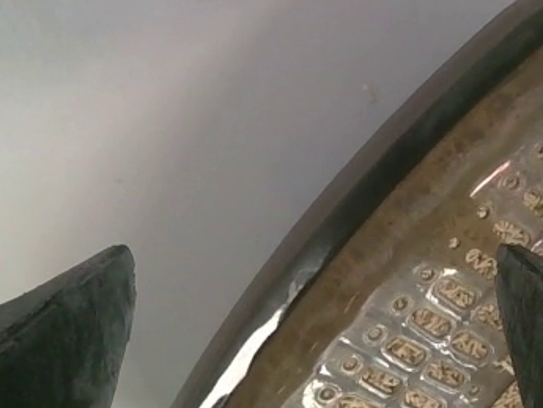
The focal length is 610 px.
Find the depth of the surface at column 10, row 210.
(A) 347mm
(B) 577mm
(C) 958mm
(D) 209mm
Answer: D
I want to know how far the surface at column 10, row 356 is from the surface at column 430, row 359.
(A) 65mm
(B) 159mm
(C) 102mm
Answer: C
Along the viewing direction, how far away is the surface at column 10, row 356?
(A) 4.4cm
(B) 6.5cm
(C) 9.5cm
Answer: C
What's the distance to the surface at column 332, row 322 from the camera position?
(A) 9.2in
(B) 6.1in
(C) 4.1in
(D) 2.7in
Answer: B
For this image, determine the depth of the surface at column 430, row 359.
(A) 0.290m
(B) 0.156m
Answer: B
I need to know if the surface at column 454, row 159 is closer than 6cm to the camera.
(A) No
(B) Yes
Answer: A
